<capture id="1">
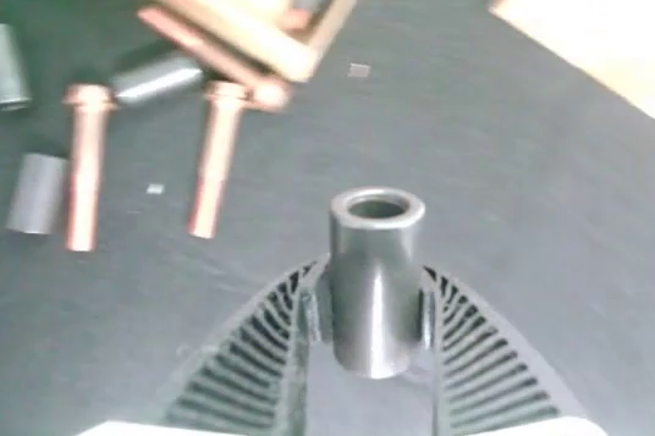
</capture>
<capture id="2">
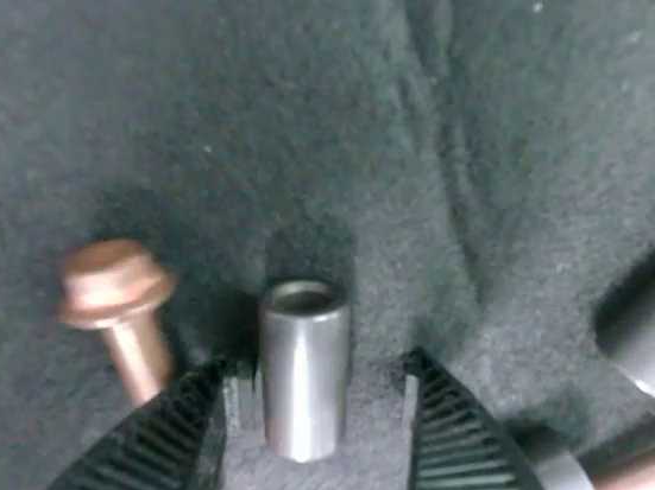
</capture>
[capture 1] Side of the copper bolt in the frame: left.
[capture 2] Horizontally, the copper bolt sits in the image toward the left.
